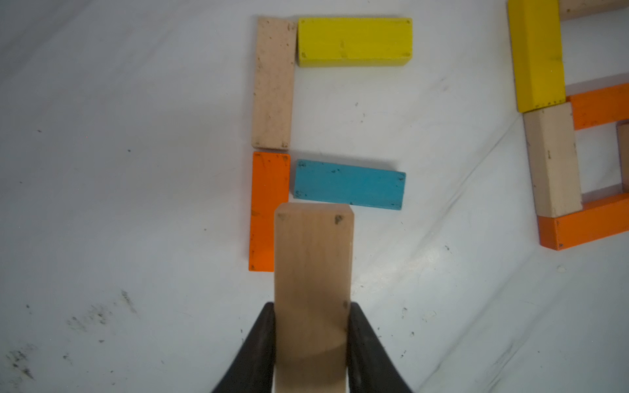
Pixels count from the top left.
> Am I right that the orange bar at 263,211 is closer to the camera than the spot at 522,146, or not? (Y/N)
Y
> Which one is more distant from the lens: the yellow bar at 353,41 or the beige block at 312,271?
The yellow bar, by depth.
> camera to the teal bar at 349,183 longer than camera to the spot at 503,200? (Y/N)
N
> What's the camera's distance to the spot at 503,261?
I'd estimate 21 centimeters.
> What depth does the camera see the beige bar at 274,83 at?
That's 16 centimeters.
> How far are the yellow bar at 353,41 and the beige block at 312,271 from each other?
Just about 16 centimeters.
